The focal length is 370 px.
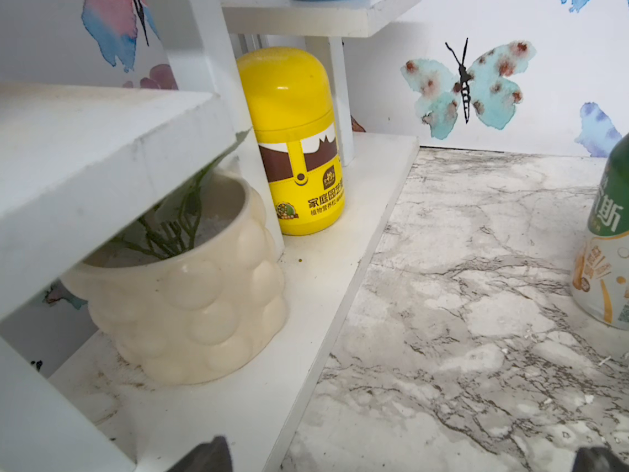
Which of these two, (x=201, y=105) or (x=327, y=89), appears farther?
(x=327, y=89)

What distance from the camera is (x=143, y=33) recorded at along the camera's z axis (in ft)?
1.310

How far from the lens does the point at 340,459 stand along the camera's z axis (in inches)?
7.40

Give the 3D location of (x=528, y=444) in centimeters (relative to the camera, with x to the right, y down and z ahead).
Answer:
(11.0, 10.1, 16.9)

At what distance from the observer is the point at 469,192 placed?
353 millimetres

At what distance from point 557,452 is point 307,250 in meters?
0.207

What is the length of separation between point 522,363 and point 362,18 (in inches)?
9.37

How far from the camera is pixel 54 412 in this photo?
16.1cm

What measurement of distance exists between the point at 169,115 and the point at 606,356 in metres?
0.251

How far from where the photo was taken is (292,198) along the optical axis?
295 mm

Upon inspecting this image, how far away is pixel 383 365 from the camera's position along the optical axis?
0.224 meters

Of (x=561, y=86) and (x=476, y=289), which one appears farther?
(x=561, y=86)

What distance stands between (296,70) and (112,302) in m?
0.172

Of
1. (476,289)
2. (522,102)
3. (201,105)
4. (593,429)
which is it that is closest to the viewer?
(201,105)

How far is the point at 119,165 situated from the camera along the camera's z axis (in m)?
0.104

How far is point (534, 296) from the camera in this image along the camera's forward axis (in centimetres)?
23.8

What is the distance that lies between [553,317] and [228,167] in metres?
0.230

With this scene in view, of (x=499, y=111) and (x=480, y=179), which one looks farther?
(x=499, y=111)

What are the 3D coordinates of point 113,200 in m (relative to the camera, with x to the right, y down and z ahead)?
(-0.046, -0.008, 0.103)

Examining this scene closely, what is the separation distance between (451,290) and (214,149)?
19.5 centimetres

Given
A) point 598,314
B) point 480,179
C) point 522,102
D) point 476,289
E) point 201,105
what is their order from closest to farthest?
1. point 201,105
2. point 598,314
3. point 476,289
4. point 480,179
5. point 522,102

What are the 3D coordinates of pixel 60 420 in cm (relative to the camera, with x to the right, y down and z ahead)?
(-9.3, 6.6, 16.3)

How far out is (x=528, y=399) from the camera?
7.30 inches
